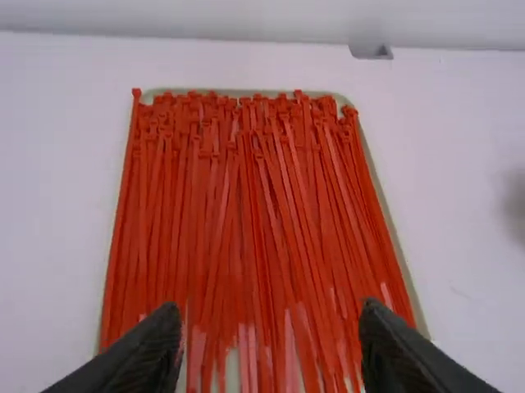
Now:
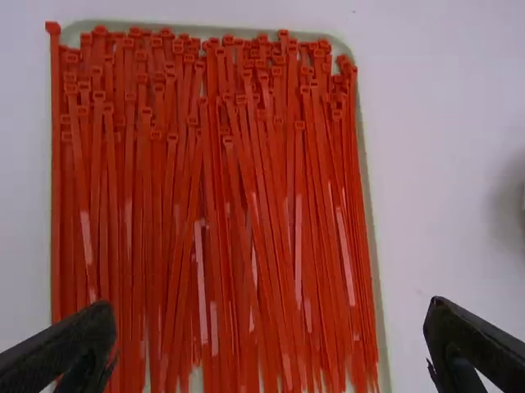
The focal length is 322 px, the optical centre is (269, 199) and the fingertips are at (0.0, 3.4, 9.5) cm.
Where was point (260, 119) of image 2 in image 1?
[284, 142]
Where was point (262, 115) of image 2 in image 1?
[286, 139]
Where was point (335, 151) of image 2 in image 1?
[348, 165]
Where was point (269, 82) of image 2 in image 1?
[289, 119]
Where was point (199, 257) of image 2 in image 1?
[237, 249]
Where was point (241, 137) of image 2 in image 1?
[270, 156]
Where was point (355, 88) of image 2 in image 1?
[358, 124]
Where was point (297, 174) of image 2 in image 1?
[318, 184]
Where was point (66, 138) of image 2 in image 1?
[136, 155]
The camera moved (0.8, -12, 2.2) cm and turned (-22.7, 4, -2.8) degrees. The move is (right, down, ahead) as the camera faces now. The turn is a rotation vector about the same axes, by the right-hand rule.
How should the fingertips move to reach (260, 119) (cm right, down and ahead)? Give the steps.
Match in image 1: (284, 142)
Lens distortion: small
Without the rotation = (284, 142) rotated by (22.7, -4, 2.8) degrees = (269, -7)
Disparity in y = -7 - 119 = -126 px
Pixels from centre = -7 - 199 = -206 px
Depth = (focal length * move down - pixels from centre * move ahead) / disparity = (322 * (-12) - (-206) * 2.2) / (-126) = (-3864 - (-453.2)) / (-126) = -3410.8 / (-126) = 27.1 cm
Right of the camera = (x - centre x) * depth / focal length = (260 - 269) * 27.1 / 322 = -0.8 cm
Down from the camera = (y - centre y) * depth / focal length = (119 - 199) * 27.1 / 322 = -6.7 cm
From the fingertips = (right, down, depth) - fingertips = (-0.8, -6.7, 27.1) - (0.0, 3.4, 9.5) = (-0.8, -10.1, 17.6) cm
Between the fingers? no
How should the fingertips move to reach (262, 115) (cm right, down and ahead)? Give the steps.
Match in image 1: (286, 139)
Lens distortion: small
Without the rotation = (286, 139) rotated by (22.7, -4, 2.8) degrees = (271, -11)
Disparity in y = -11 - 115 = -126 px
Pixels from centre = -11 - 199 = -210 px
Depth = (focal length * move down - pixels from centre * move ahead) / disparity = (322 * (-12) - (-210) * 2.2) / (-126) = (-3864 - (-462)) / (-126) = -3402 / (-126) = 27.0 cm
Right of the camera = (x - centre x) * depth / focal length = (262 - 269) * 27.0 / 322 = -0.6 cm
Down from the camera = (y - centre y) * depth / focal length = (115 - 199) * 27.0 / 322 = -7.0 cm
From the fingertips = (right, down, depth) - fingertips = (-0.6, -7.0, 27.0) - (0.0, 3.4, 9.5) = (-0.6, -10.4, 17.5) cm
Between the fingers? no
